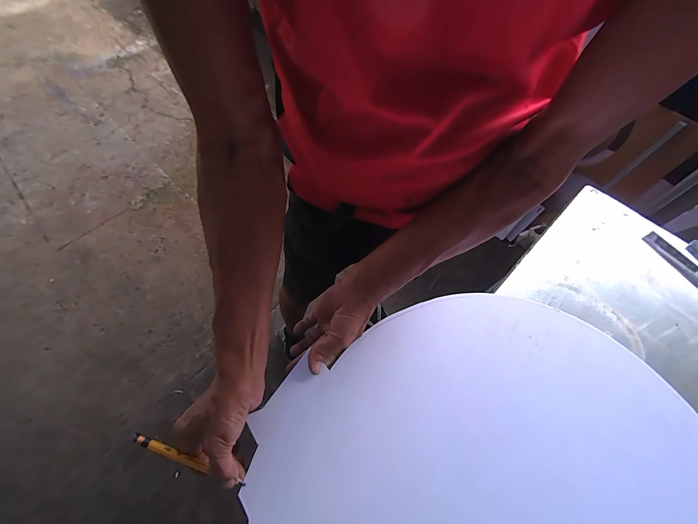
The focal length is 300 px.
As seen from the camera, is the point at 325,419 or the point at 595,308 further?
the point at 595,308

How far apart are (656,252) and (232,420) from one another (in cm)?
68.5

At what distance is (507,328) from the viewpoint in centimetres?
42.7

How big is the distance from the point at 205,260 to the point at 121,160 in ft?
2.754

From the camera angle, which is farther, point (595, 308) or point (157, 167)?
point (157, 167)

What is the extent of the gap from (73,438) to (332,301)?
48.90 inches

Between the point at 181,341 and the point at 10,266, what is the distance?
37.76 inches

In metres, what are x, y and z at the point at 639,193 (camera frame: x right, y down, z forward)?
(1.048, -0.248, 1.074)

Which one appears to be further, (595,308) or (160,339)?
(160,339)

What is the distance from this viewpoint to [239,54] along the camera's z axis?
22.5 centimetres

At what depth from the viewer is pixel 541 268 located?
1.559 ft

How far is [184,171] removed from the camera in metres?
1.548

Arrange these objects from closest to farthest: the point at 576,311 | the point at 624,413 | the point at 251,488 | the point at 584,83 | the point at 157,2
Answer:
the point at 157,2, the point at 584,83, the point at 251,488, the point at 624,413, the point at 576,311

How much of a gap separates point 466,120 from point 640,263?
1.517ft

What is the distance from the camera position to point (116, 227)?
142.1 cm

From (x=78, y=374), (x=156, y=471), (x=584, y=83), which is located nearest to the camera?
(x=584, y=83)

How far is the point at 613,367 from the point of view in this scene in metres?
0.417

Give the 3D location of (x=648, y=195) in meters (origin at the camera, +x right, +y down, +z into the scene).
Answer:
(1.062, -0.234, 1.056)

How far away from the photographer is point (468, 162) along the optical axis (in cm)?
30.3

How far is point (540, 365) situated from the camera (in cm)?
41.3

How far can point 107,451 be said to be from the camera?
99.9cm

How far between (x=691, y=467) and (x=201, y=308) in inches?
53.05

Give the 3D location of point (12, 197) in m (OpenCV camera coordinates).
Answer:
(-1.782, -0.341, 1.575)
